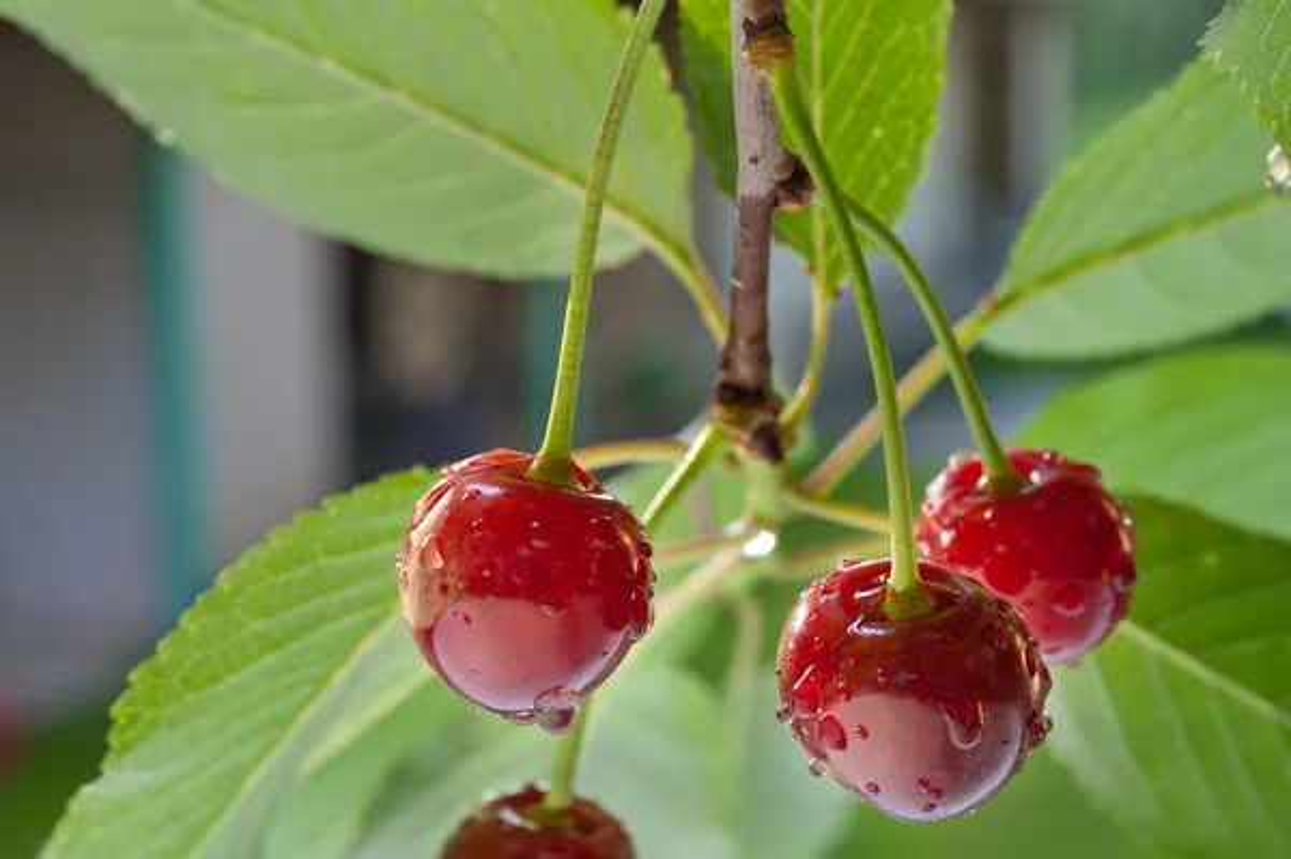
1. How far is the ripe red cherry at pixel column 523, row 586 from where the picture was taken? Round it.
18cm.
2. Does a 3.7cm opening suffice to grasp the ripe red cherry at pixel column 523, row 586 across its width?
Yes.
